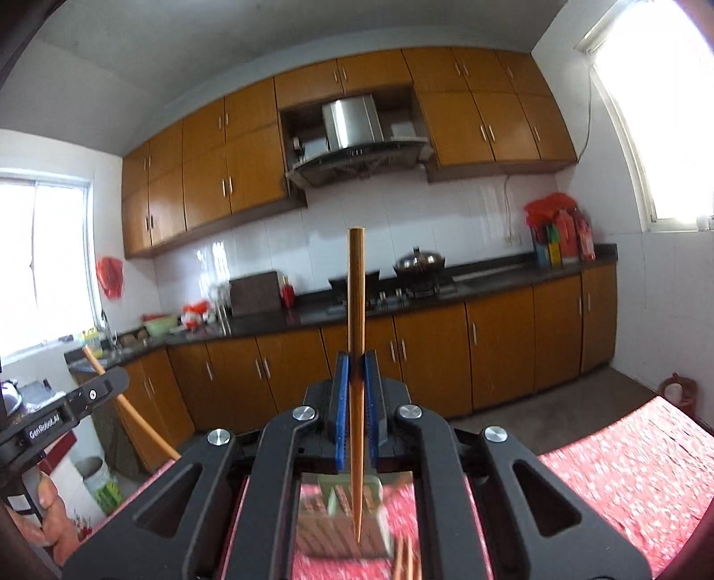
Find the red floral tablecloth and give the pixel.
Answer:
[625,468]

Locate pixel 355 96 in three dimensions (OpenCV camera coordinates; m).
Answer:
(-0.005, -1.279, 1.495)

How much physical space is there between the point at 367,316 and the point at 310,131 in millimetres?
1471

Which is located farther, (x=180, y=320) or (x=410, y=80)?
(x=180, y=320)

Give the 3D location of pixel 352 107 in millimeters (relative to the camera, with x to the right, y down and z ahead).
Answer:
(-25, -1183, 1510)

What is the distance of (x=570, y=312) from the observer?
4.165 ft

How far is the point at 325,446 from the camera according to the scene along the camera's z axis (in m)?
0.067

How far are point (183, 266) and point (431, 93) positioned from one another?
239.8 centimetres

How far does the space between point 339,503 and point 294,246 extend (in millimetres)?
1857

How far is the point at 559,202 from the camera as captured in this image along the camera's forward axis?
1529 millimetres

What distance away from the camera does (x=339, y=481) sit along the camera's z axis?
28.7 cm

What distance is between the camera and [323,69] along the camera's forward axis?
143.0 centimetres

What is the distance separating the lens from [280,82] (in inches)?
57.68

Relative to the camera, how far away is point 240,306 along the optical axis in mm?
1982

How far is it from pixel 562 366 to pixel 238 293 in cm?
233.3

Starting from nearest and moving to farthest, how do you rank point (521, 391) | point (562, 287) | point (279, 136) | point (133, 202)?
point (562, 287)
point (521, 391)
point (279, 136)
point (133, 202)

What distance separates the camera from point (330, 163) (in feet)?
4.773
